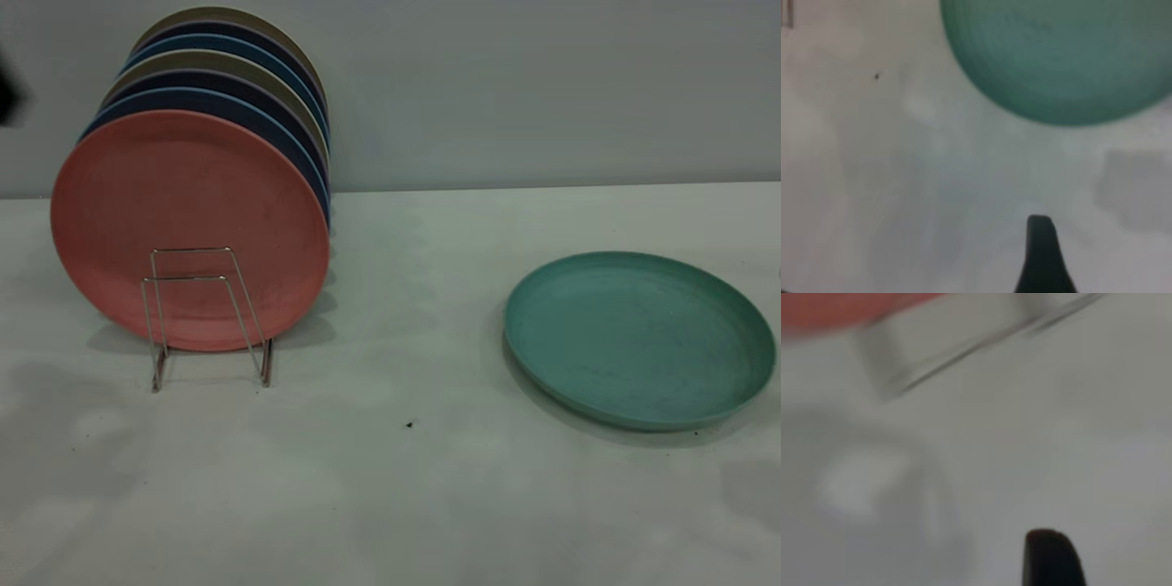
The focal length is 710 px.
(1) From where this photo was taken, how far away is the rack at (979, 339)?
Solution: 0.389m
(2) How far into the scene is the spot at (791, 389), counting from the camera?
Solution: 0.363m
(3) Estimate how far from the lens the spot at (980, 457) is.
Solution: 0.387m
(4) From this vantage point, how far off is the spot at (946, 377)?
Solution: 0.384m
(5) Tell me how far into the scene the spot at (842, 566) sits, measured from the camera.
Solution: 0.366m
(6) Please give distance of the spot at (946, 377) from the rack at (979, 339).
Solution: 0.028m
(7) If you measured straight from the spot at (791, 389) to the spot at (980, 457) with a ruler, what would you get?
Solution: 0.107m
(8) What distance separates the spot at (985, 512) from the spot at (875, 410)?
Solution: 0.080m
